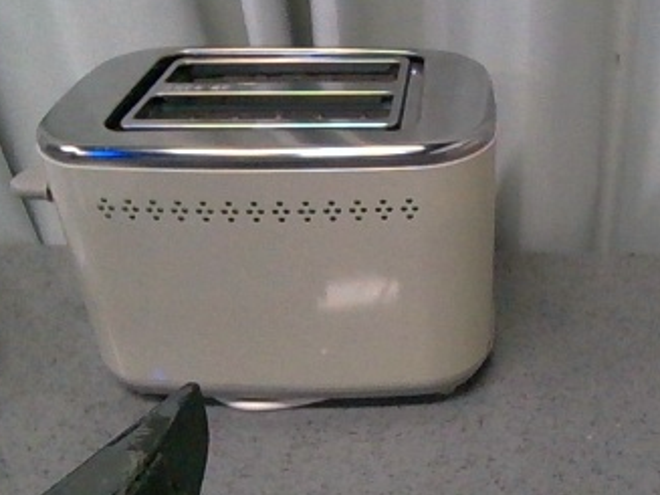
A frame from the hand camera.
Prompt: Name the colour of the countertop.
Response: Speckled grey

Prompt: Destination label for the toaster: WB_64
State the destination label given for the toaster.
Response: The toaster's destination label is WB_64.

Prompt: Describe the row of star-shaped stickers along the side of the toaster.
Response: They aren't stickers; the row is made of clusters of small dark holes.

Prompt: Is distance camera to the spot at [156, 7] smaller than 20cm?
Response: Nope

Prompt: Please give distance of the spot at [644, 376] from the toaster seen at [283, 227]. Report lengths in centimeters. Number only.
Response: 25.5

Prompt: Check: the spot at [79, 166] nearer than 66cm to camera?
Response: Yep

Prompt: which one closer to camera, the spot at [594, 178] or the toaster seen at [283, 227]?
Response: toaster seen at [283, 227]

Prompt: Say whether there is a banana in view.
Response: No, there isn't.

